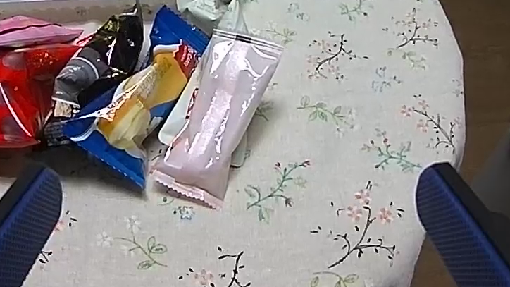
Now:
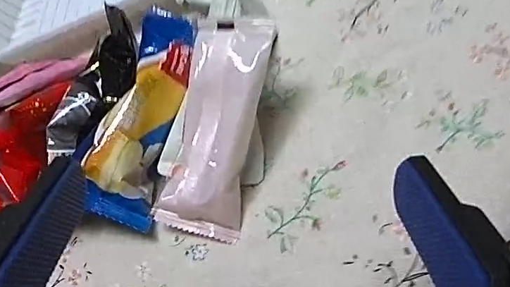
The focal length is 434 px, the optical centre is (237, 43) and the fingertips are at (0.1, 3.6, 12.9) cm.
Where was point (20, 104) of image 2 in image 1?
[29, 49]
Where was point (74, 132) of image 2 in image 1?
[78, 90]
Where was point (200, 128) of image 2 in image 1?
[210, 111]
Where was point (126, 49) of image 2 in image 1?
[139, 32]
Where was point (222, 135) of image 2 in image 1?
[229, 120]
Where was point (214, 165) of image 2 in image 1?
[219, 141]
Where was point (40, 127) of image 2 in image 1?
[42, 77]
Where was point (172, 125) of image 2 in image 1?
[175, 106]
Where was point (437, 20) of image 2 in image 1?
[379, 81]
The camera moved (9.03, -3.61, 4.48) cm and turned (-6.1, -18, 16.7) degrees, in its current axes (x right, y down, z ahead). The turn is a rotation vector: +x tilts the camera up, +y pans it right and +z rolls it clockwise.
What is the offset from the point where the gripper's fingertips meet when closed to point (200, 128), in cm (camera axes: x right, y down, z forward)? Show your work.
Same point in image 1: (210, 111)
Lens distortion: small
Without the rotation = (210, 111) rotated by (6.1, 18, -16.7) degrees = (361, 51)
Parallax in x = 361 - 200 = 161 px
Pixels from centre = 361 - 237 = 124 px
Depth = (focal length · move right - pixels from centre · move ahead) / parallax = (434 · 9.03 - 124 · 4.48) / 161 = (3919.02 - 555.52) / 161 = 3363.5 / 161 = 20.9 cm
Right of the camera = (x - centre x) · depth / focal length = (200 - 237) · 20.9 / 434 = -1.8 cm
Down from the camera = (y - centre y) · depth / focal length = (128 - 43) · 20.9 / 434 = 4.1 cm
Offset = (right, down, depth) - fingertips = (-1.8, 4.1, 20.9) - (0.1, 3.6, 12.9) = (-1.9, 0.5, 8.0) cm
Between the fingers? no
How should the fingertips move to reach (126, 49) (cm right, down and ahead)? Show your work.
Same point in image 1: (139, 32)
Lens distortion: small
Without the rotation = (139, 32) rotated by (6.1, 18, -16.7) degrees = (269, -5)
Parallax in x = 269 - 126 = 143 px
Pixels from centre = 269 - 237 = 32 px
Depth = (focal length · move right - pixels from centre · move ahead) / parallax = (434 · 9.03 - 32 · 4.48) / 143 = (3919.02 - 143.36) / 143 = 3775.66 / 143 = 26.4 cm
Right of the camera ≈ -6.9 cm
Down from the camera ≈ 0.3 cm
Offset = (right, down, depth) - fingertips = (-6.9, 0.3, 26.4) - (0.1, 3.6, 12.9) = (-7.0, -3.3, 13.5) cm
Between the fingers? no
